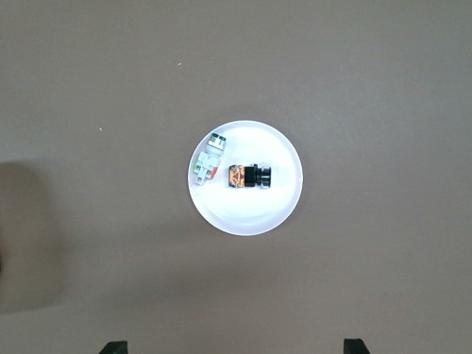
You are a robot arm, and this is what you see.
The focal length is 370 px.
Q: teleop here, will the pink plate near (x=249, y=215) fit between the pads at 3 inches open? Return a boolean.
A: False
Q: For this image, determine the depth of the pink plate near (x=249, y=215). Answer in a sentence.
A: The pink plate near (x=249, y=215) appears at a camera distance of 24.0 inches.
